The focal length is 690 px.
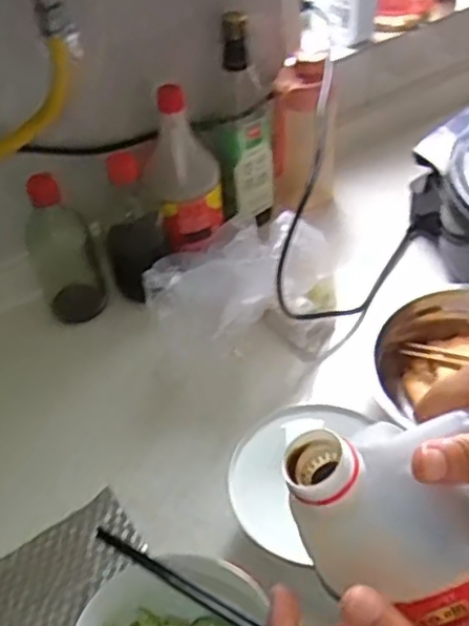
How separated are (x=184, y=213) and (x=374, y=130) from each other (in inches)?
15.58

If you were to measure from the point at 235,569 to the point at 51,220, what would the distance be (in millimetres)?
426

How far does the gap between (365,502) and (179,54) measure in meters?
0.67

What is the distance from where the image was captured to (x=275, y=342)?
79.3 cm

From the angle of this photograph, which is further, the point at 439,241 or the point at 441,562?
the point at 439,241

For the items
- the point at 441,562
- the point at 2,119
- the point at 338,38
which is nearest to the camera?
the point at 441,562

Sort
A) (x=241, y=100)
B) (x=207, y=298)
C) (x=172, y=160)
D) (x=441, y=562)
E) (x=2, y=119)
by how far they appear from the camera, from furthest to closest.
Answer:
(x=2, y=119), (x=241, y=100), (x=172, y=160), (x=207, y=298), (x=441, y=562)

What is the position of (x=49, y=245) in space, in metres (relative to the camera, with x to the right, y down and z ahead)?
(-0.205, -0.074, 0.770)

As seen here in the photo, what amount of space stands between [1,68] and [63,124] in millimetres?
248

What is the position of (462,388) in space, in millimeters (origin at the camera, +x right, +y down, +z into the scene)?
(110, 37, 337)

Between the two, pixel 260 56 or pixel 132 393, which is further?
pixel 260 56

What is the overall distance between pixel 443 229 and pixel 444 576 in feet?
2.06

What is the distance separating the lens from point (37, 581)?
23.63 inches

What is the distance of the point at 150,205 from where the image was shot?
0.81 metres

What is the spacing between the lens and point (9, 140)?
71.4cm

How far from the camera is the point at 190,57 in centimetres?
84.8

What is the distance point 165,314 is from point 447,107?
66.5 cm

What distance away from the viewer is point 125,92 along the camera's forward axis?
857 millimetres

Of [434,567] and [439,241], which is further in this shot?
[439,241]

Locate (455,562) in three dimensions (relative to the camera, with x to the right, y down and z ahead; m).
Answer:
(0.106, 0.120, 0.328)

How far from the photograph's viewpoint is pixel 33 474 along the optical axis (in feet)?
2.46

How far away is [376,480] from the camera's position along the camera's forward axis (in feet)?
1.06

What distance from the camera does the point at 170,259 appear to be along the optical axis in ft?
2.48
